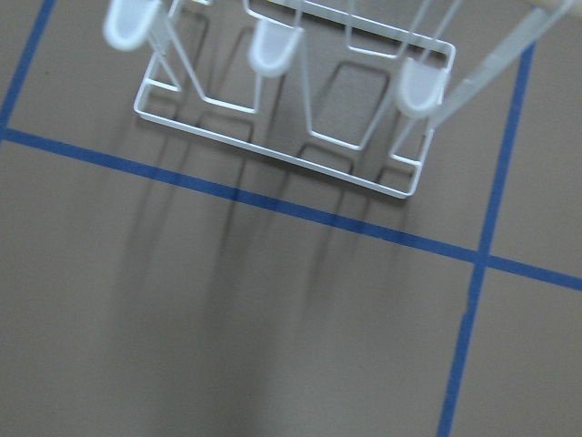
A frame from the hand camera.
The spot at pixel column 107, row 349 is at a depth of 31.8 cm.
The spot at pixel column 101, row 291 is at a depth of 32.3 cm.
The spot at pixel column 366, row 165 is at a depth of 33.9 cm.
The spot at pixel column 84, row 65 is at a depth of 34.4 cm.
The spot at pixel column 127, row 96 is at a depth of 34.1 cm.
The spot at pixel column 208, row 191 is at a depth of 33.4 cm.
